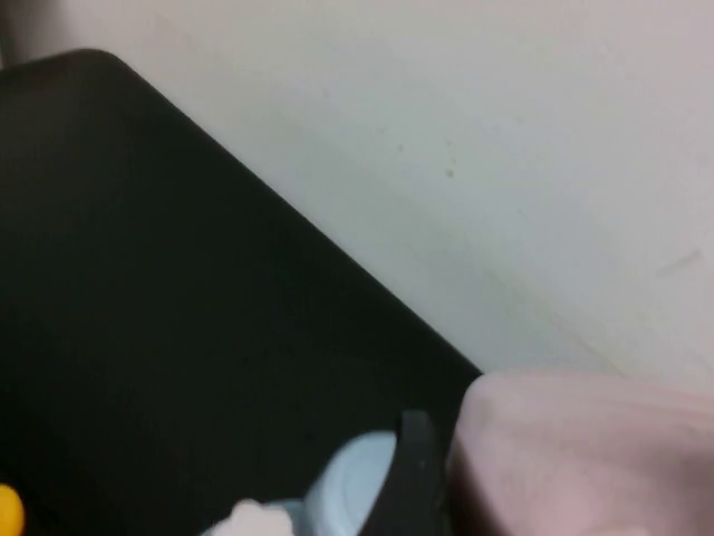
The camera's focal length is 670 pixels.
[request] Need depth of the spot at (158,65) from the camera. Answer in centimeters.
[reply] 50.5
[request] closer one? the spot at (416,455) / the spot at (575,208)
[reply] spot at (416,455)
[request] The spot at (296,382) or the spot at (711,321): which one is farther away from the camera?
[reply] spot at (296,382)
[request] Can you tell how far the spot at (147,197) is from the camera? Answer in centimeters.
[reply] 48.7
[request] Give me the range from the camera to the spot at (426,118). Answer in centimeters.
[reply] 33.9
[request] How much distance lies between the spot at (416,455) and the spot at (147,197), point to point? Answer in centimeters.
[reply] 43.0
